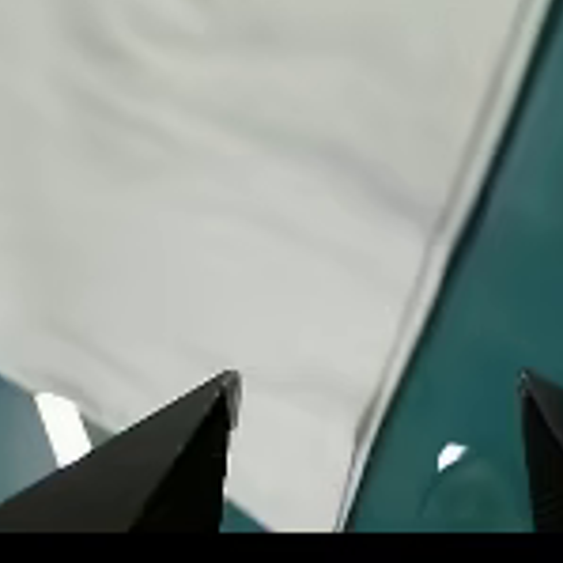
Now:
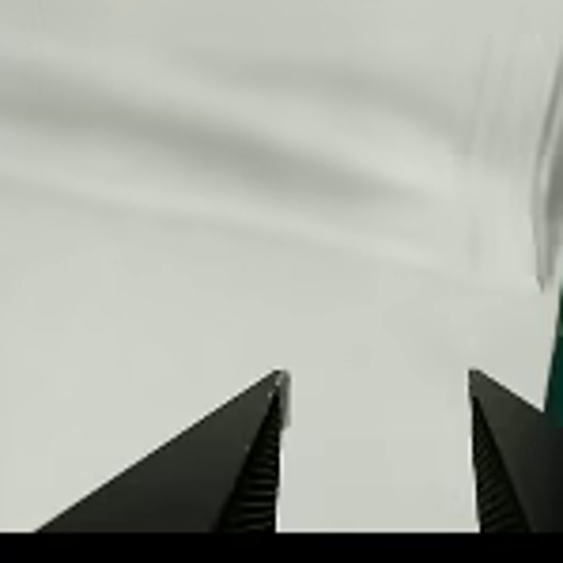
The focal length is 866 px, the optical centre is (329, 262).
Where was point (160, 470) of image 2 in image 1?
on the gripper
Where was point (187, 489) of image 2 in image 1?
on the gripper
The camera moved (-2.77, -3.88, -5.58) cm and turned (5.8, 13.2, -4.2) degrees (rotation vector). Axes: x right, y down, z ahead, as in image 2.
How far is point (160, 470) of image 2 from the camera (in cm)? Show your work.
In image 1: it moves with the camera, so can't triangulate
Depth ≈ 14.6 cm
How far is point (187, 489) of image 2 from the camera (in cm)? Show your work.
In image 1: it moves with the camera, so can't triangulate
Depth ≈ 13.9 cm
